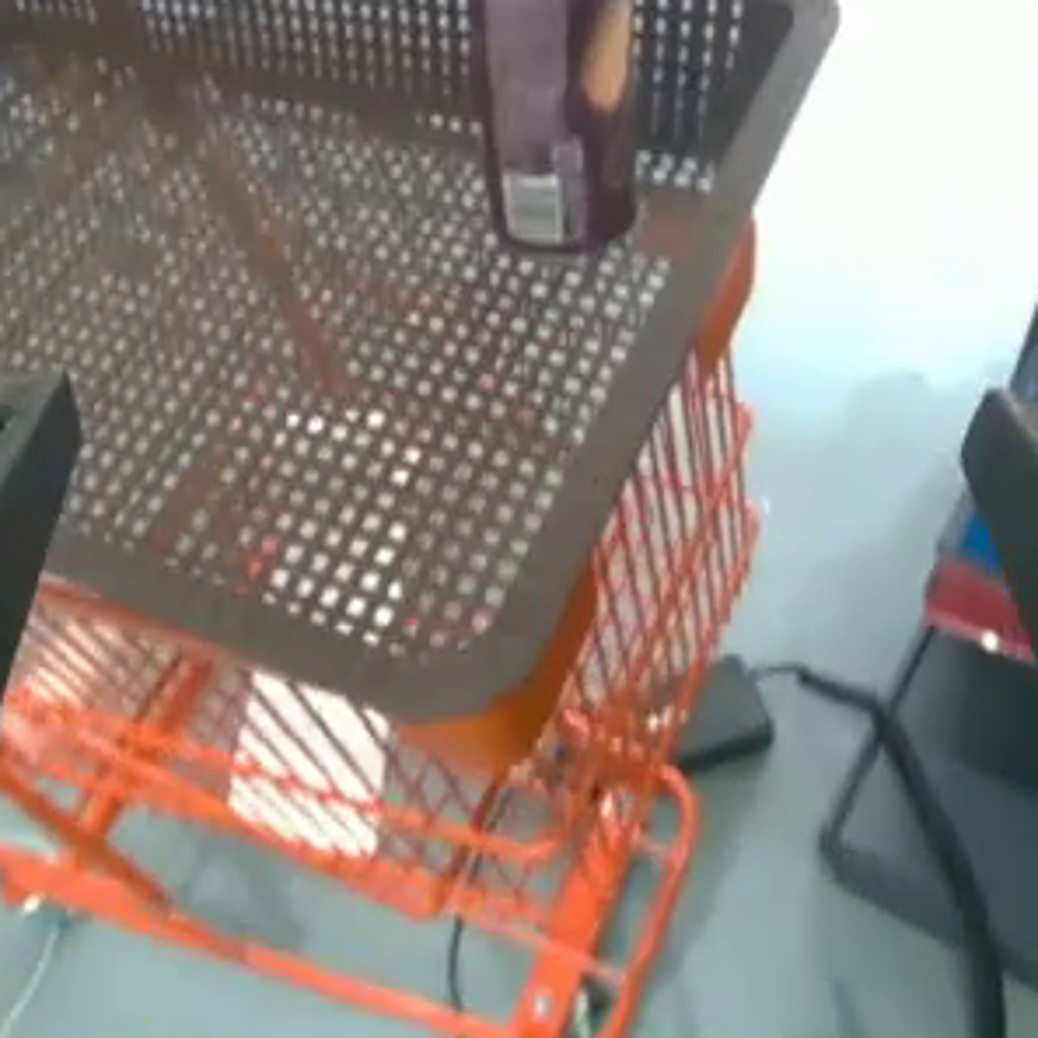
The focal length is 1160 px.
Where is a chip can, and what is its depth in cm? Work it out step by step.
Pixel: (543, 54)
Edges: (475, 47), (629, 46)
Size in the image = √((629 - 475)² + (47 - 46)²) = 154 px
Physical size ≈ 5.7 cm
Distance from the camera = focal length × physical size / size in the image = 1160 × 5.7 / 154 = 42.9 cm
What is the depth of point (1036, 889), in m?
0.918
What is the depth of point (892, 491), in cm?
123.4
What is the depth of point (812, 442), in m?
1.291
